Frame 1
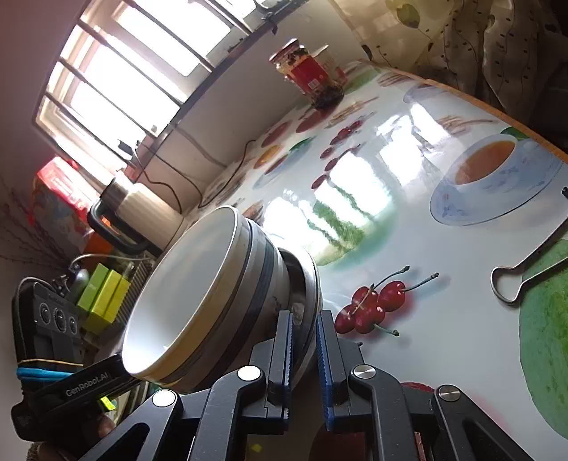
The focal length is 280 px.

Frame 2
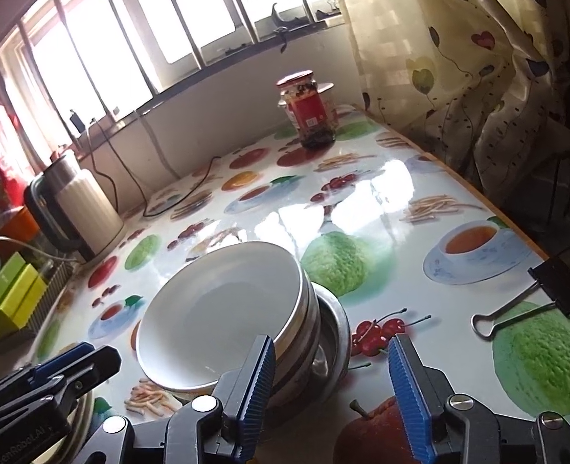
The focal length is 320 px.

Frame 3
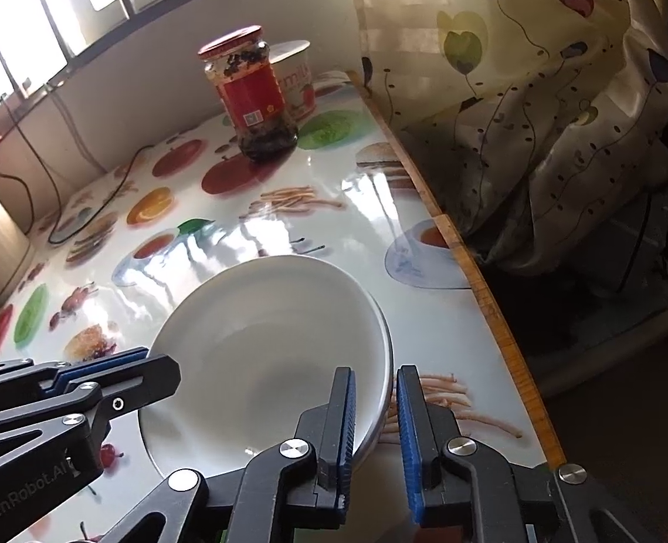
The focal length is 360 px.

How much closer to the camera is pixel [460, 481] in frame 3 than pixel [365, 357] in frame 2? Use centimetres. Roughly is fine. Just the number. 13
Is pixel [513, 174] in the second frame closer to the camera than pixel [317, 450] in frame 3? No.
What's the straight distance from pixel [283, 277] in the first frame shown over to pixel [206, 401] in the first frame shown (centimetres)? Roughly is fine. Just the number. 8
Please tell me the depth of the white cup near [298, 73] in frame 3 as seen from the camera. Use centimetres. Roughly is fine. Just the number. 37
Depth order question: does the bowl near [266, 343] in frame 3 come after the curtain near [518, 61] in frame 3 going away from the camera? No.
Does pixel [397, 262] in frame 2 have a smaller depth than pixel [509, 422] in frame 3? No.
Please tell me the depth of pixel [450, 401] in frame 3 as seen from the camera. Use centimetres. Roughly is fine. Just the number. 15
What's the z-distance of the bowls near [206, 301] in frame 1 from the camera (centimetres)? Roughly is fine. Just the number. 10
